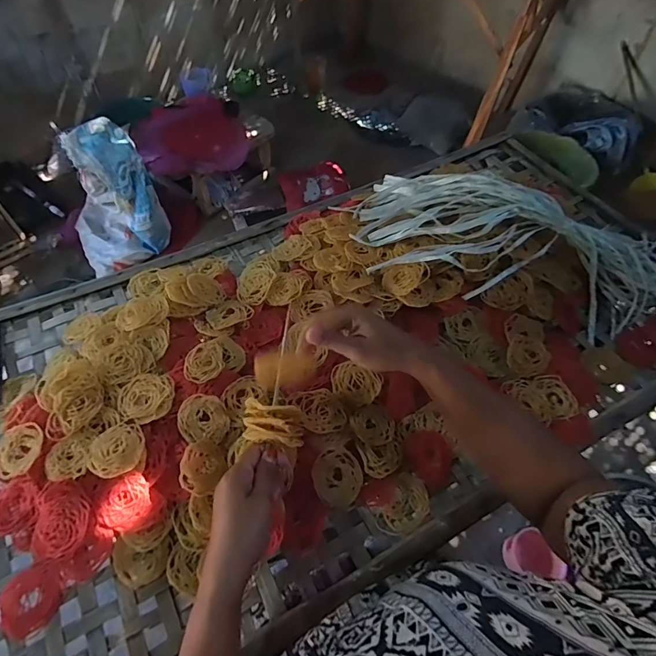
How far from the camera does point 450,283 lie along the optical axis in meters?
0.635

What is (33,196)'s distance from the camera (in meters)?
1.896

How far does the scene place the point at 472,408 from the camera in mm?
448

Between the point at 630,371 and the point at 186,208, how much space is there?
1818 millimetres

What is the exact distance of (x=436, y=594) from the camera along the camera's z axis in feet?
1.081

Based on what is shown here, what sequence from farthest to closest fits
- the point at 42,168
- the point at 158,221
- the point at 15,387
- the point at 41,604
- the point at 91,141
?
the point at 42,168 > the point at 158,221 > the point at 91,141 > the point at 15,387 > the point at 41,604

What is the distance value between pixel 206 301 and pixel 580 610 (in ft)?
1.834

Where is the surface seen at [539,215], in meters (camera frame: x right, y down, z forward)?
(0.329, -0.179, 0.643)

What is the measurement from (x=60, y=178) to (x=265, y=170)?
1219mm

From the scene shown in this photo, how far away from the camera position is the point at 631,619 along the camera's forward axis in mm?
246

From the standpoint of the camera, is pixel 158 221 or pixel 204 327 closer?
pixel 204 327

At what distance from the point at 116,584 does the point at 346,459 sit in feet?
0.959

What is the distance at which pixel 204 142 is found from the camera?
1.848m

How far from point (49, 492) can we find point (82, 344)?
8.15 inches

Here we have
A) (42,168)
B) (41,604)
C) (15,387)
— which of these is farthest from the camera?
(42,168)

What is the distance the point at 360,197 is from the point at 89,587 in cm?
72.5

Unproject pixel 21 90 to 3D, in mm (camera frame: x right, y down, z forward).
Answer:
(-1610, -1247, 1977)

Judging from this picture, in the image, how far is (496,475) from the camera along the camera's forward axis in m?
0.461

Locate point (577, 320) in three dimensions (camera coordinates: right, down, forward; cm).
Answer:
(39.5, -1.5, 67.2)

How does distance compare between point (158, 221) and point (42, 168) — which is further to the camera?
point (42, 168)

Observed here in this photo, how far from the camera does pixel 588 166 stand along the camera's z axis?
6.878 feet

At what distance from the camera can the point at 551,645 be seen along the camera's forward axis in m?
0.263
